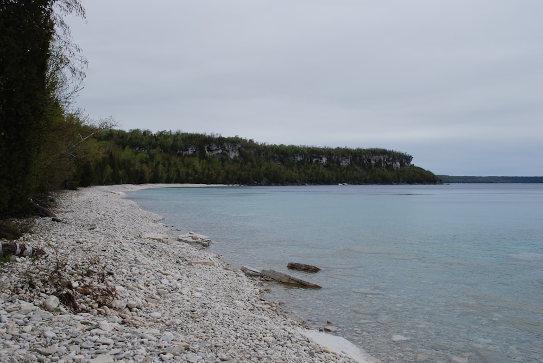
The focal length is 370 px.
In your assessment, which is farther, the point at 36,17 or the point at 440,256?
the point at 440,256

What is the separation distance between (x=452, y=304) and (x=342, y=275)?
411cm

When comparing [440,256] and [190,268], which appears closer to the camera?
[190,268]

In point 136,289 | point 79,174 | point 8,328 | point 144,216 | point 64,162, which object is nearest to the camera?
point 8,328

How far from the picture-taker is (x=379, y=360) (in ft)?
24.0

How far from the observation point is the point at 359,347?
785 cm

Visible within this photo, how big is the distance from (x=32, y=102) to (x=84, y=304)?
7980 mm

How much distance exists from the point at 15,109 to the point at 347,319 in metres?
11.4

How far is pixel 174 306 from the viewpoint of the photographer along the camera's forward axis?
7922mm

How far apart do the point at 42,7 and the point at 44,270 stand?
8.36 meters

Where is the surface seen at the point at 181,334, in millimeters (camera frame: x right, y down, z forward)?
(-1568, 2672, 6402)

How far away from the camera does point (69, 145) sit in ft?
73.6

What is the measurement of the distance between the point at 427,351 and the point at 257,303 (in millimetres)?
4316

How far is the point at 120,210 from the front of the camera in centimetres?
2917

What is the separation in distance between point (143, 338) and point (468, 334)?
7555 mm

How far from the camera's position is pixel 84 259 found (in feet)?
29.6

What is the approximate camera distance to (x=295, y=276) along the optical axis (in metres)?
13.5

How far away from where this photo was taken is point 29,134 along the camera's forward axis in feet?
38.5

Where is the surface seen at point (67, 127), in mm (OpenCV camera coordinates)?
(-11229, -2983, 20156)

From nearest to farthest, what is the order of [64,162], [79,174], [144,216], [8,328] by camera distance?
[8,328] → [64,162] → [144,216] → [79,174]

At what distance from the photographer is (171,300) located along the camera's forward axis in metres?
8.30

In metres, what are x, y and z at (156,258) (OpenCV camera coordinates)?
(-3.77, 2.52, 11.98)

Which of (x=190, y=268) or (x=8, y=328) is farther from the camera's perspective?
(x=190, y=268)
